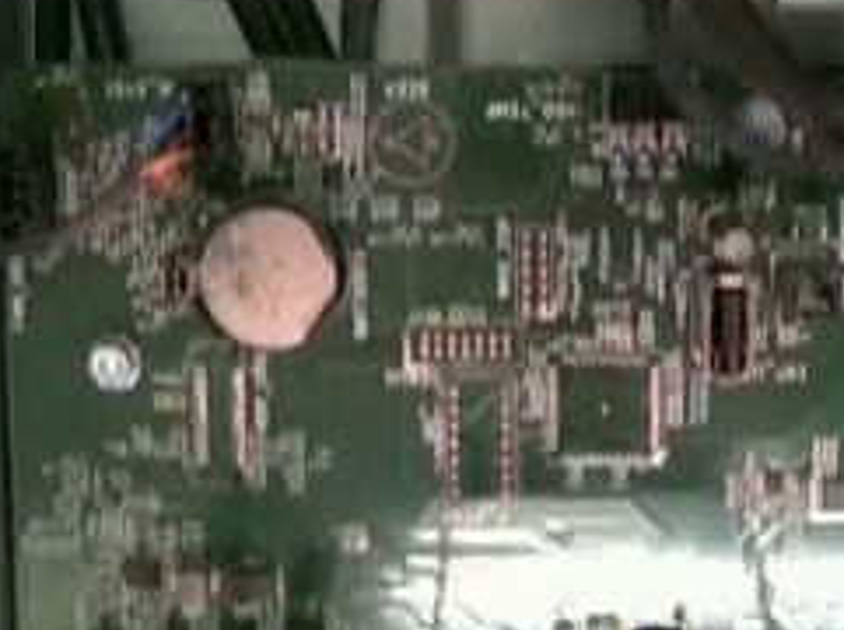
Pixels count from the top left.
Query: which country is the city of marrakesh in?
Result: morocco
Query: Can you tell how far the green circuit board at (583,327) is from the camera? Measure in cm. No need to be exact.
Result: 20
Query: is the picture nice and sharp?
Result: no, it's pretty blurry and the fine print is hard to read.
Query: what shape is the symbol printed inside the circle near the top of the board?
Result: it's a triangle.
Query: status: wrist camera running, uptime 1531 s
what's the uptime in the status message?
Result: 1531 s
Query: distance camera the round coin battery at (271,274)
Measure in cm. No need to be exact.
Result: 20
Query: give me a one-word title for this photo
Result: circuitry
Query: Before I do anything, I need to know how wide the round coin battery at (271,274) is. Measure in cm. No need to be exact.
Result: 2
